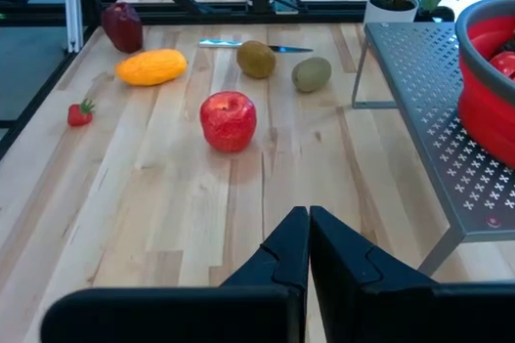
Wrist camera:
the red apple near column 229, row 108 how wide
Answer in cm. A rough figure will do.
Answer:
About 7 cm.
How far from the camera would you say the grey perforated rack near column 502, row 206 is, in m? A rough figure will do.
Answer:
About 0.23 m.
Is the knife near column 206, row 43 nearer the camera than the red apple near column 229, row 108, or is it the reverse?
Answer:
The red apple.
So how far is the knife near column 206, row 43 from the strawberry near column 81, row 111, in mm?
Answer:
About 280 mm.
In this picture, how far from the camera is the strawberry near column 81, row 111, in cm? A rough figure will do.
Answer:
About 48 cm.
